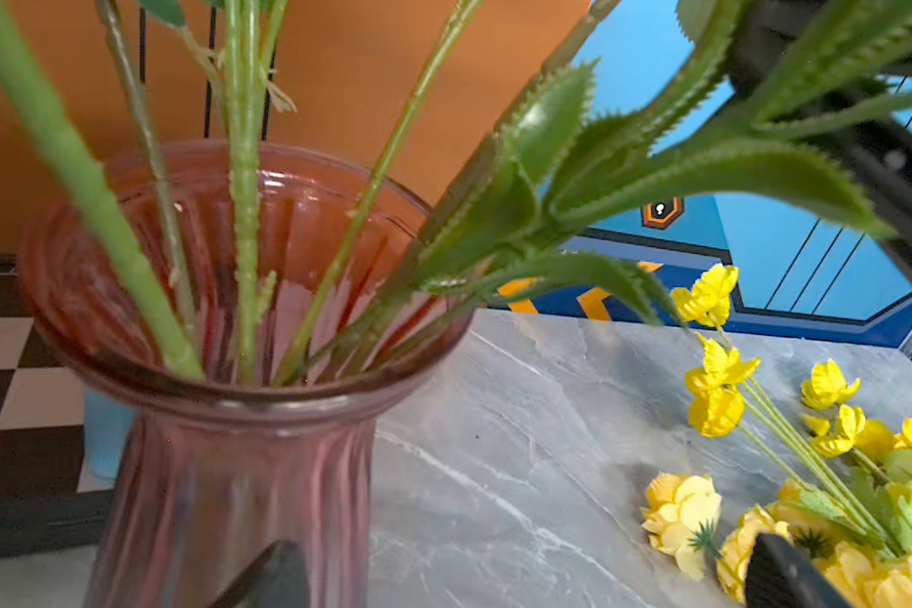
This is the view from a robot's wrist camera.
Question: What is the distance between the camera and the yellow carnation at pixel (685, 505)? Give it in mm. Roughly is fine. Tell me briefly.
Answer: Estimated at 355 millimetres.

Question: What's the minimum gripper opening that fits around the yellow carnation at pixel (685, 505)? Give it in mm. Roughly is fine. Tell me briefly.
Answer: Just about 42 millimetres.

